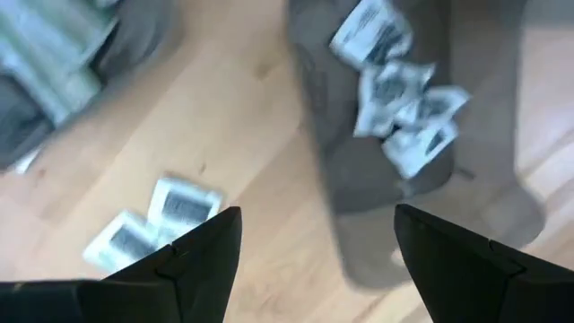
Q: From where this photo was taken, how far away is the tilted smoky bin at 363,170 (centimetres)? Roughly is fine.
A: around 25 centimetres
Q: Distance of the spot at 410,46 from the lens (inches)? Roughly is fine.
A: around 8 inches
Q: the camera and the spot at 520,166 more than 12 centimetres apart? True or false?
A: true
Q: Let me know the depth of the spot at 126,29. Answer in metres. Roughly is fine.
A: around 0.19 metres
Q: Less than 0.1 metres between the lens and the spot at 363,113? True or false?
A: false
